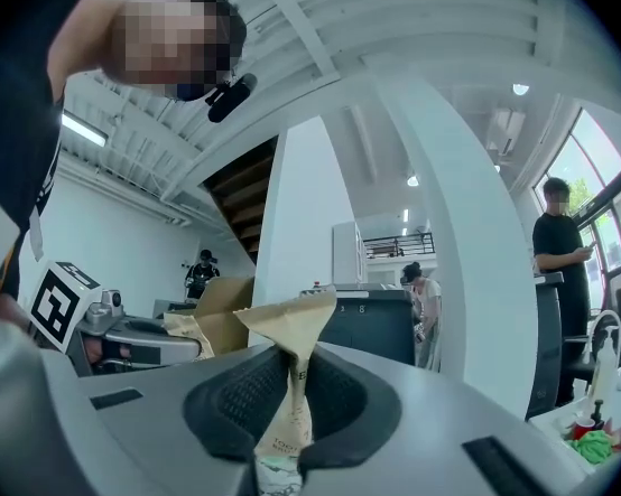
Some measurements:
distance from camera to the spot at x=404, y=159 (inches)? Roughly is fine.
152 in
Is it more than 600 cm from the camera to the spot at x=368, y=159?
No
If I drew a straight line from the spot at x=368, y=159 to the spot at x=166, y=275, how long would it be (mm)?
5133 mm
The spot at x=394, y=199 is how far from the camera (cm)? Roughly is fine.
472 cm
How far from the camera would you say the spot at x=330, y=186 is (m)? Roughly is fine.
2.03 m
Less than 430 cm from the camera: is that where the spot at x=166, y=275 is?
Yes
